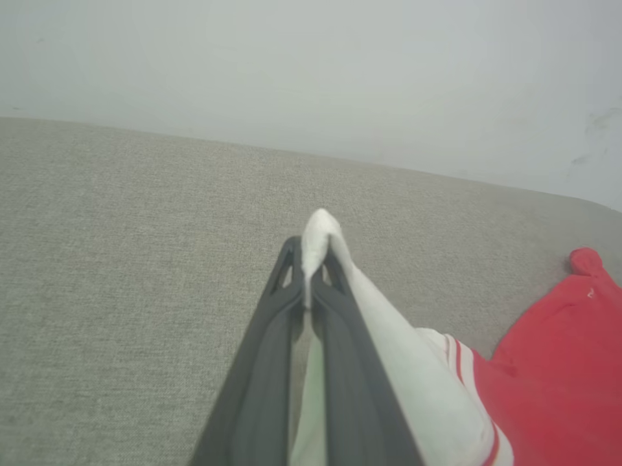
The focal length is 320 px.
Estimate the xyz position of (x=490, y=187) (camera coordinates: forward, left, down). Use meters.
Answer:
(0.461, -0.265, -0.068)

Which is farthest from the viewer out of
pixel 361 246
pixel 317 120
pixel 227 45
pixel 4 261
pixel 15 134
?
pixel 317 120

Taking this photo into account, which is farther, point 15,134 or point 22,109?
point 22,109

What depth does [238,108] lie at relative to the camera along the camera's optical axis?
21.08 inches

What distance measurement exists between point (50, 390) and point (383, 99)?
568mm

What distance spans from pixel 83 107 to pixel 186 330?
0.509 metres

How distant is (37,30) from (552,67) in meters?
0.841

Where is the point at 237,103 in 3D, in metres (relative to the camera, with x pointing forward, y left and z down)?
(0.529, 0.124, -0.220)

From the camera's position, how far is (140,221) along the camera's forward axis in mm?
252

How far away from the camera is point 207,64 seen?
0.486 metres

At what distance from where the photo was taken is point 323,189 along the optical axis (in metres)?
0.349

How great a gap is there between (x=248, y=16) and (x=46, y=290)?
1.453 feet

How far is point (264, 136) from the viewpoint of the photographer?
0.573m

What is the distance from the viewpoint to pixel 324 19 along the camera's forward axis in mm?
462

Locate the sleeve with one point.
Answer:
[397,369]

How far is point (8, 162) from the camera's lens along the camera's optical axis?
11.10 inches

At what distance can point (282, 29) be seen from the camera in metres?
0.466

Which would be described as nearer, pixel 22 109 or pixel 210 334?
pixel 210 334
